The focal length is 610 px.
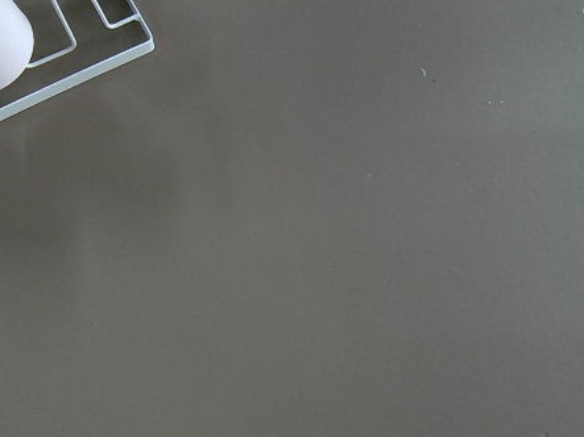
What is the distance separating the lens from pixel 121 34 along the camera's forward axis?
499 mm

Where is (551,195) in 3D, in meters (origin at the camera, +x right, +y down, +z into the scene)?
(0.210, -0.019, 0.504)

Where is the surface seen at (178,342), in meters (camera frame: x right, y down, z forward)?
(-0.083, 0.091, 0.442)

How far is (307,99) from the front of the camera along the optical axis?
0.505 m

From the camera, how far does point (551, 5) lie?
0.554m

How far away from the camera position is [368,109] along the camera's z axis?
0.508 m

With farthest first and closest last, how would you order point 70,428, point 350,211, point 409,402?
point 350,211, point 409,402, point 70,428

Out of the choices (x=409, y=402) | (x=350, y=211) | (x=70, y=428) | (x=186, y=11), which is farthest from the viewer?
(x=186, y=11)

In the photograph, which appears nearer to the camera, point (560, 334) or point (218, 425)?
point (218, 425)

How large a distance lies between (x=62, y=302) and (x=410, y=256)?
26.4cm

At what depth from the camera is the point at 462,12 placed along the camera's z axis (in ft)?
1.779

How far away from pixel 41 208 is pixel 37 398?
139 millimetres

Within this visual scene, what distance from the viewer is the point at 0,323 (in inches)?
17.02

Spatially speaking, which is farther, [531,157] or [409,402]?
[531,157]

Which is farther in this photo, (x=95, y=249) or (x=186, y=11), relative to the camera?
(x=186, y=11)

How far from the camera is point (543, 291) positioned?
1.579 feet

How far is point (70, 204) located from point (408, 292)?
26.5 centimetres

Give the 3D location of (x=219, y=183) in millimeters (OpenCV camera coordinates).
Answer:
(-57, -27, 478)

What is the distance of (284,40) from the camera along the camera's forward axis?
51.8 centimetres

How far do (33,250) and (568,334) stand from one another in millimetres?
410

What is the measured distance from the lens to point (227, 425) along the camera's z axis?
0.430 metres

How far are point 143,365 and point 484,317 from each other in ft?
0.848

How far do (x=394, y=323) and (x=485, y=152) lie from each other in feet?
0.534
